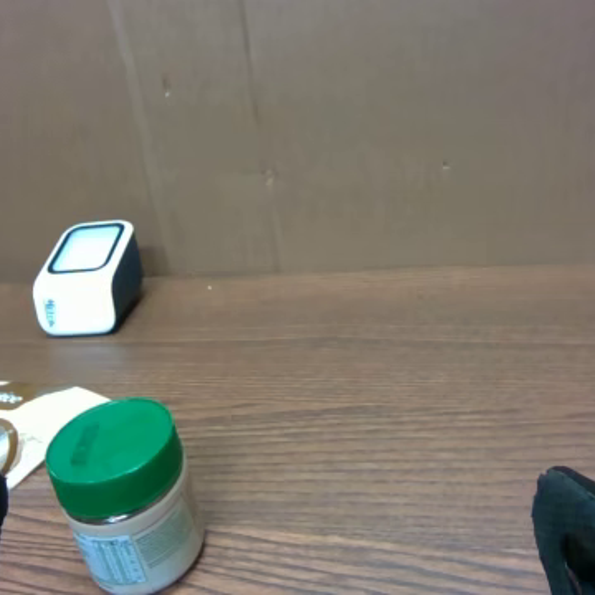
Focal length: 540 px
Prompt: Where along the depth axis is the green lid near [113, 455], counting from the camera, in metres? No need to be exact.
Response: 0.26 m

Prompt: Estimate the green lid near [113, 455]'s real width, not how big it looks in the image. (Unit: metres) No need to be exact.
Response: 0.06 m

